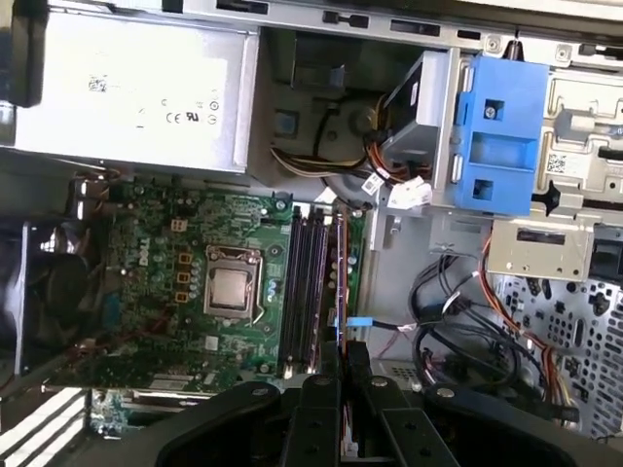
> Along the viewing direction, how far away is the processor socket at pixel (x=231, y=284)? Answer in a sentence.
The picture puts the processor socket at pixel (x=231, y=284) at a depth of 360mm.
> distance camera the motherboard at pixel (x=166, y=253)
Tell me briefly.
The camera depth at the motherboard at pixel (x=166, y=253) is 361mm.
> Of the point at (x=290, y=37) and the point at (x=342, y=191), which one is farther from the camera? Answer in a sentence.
Of the point at (x=342, y=191) and the point at (x=290, y=37), the one with the larger depth is the point at (x=342, y=191).
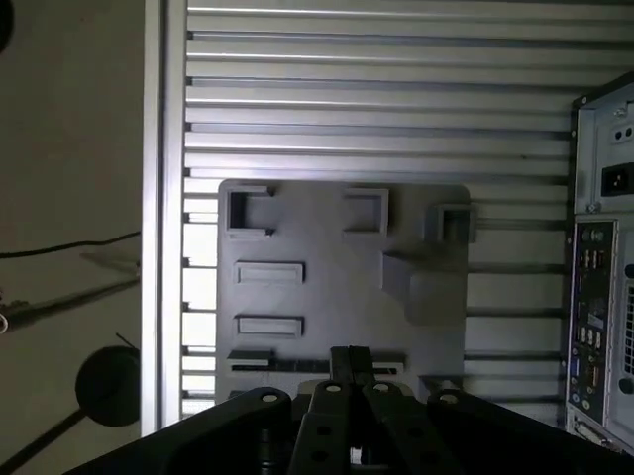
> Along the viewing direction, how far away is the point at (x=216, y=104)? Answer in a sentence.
The picture puts the point at (x=216, y=104) at a depth of 342mm.
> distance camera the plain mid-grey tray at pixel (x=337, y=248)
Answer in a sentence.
The camera depth at the plain mid-grey tray at pixel (x=337, y=248) is 337mm.
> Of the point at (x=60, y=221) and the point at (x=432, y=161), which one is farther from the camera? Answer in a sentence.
Of the point at (x=432, y=161) and the point at (x=60, y=221), the one with the larger depth is the point at (x=60, y=221).
